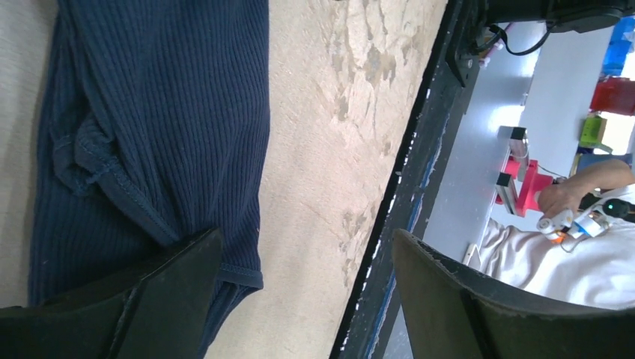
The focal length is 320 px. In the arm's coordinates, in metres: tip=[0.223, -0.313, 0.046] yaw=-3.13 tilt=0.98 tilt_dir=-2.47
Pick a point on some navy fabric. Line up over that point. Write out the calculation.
Navy fabric: at (153, 137)
Going straight down, the gripper lands at: (263, 216)
Error right in the image: about -0.050 m
Error up in the image: about 0.049 m
Image right, in the arm's axes = (cos(yaw), sin(yaw)) = (cos(-3.13), sin(-3.13)) = (-1.000, -0.012)
Image up, in the arm's axes = (-sin(yaw), cos(yaw)) = (0.012, -1.000)
Move = error right * image right + error up * image up = -0.050 * (-1.000, -0.012) + 0.049 * (0.012, -1.000) = (0.051, -0.048) m
New position = tip + move = (0.223, -0.313) + (0.051, -0.048) = (0.274, -0.361) m
Length of the move = sqrt(0.051^2 + (-0.048)^2) = 0.070 m
Lined up already (within 0.02 m)? 0.070 >= 0.02, so no
